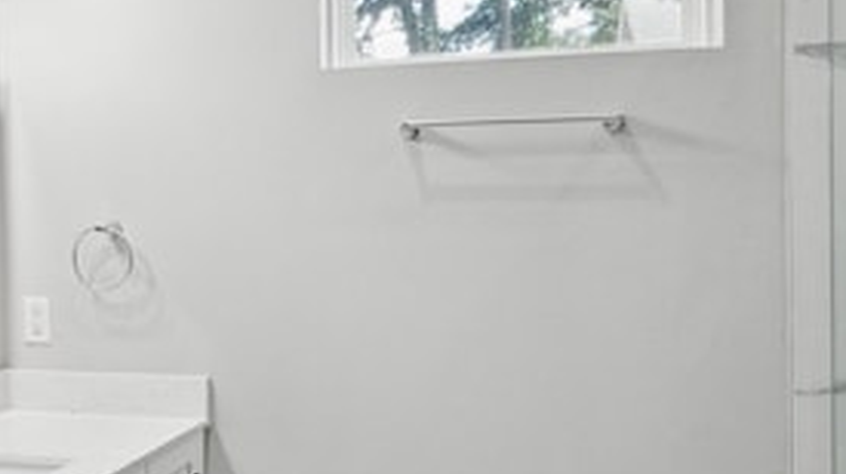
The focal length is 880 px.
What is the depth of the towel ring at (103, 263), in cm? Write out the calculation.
Edges: (103, 223), (103, 294)
Actual span ≈ 17.7 cm
Span in the image = 294 − 223 = 71 px
Distance from the camera = focal length × actual span / span in the image = 880 × 17.7 / 71 = 219.4 cm
